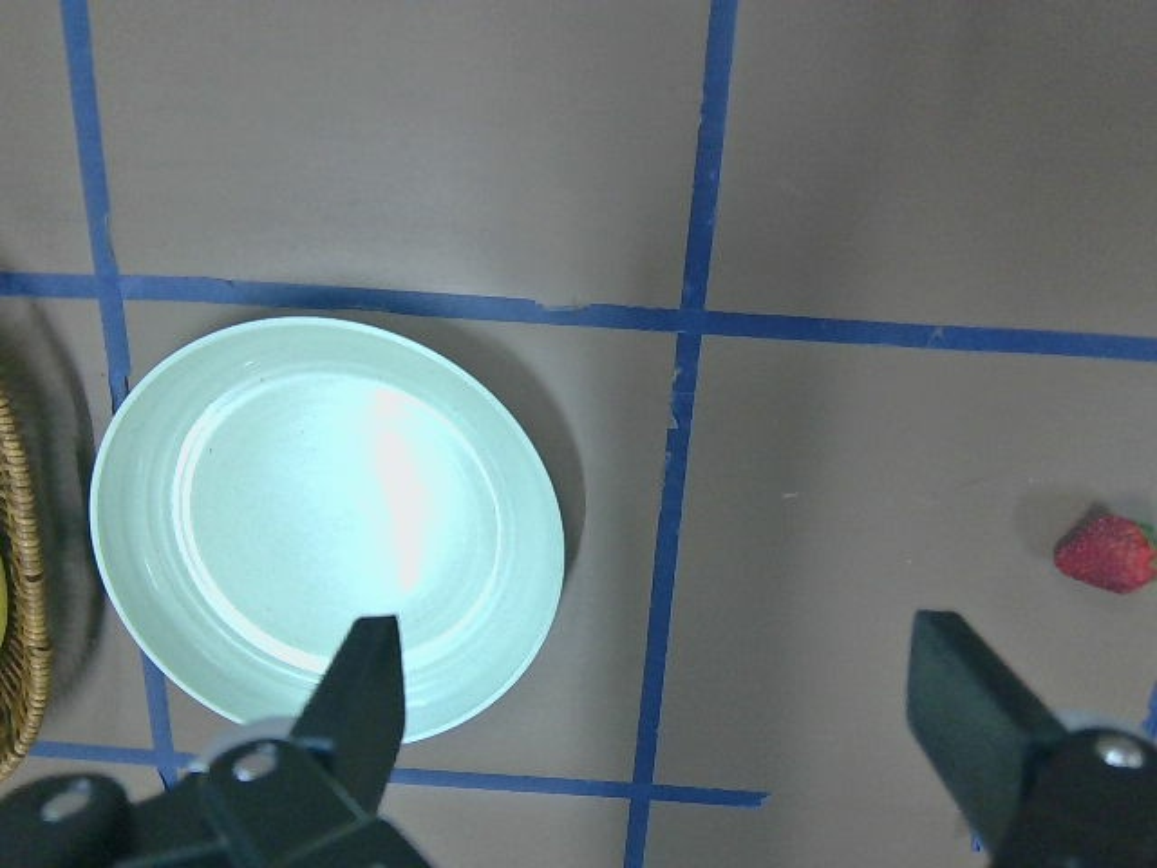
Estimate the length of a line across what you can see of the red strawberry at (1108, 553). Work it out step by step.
True span ≈ 3.0 cm
Edges: (1097, 587), (1120, 518)
Apparent span = sqrt((1120 - 1097)^2 + (587 - 518)^2) = 73 px
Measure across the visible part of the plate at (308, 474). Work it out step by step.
True span ≈ 19.5 cm
Edges: (90, 497), (562, 552)
Apparent span = sqrt((562 - 90)^2 + (552 - 497)^2) = 475 px
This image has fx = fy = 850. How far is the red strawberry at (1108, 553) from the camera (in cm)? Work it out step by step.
Distance = focal length * true span / apparent span = 850 * 3.0 / 73 = 34.9 cm
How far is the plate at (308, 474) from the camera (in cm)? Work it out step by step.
Distance = focal length * true span / apparent span = 850 * 19.5 / 475 = 34.9 cm
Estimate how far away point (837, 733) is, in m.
0.404
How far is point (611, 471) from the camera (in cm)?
36.3
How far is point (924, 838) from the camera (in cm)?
42.3
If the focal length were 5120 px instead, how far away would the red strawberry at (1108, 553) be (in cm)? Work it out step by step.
Distance = focal length * true span / apparent span = 5120 * 3.0 / 73 = 210.4 cm
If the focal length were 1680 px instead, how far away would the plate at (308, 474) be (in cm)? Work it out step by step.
Distance = focal length * true span / apparent span = 1680 * 19.5 / 475 = 69.0 cm
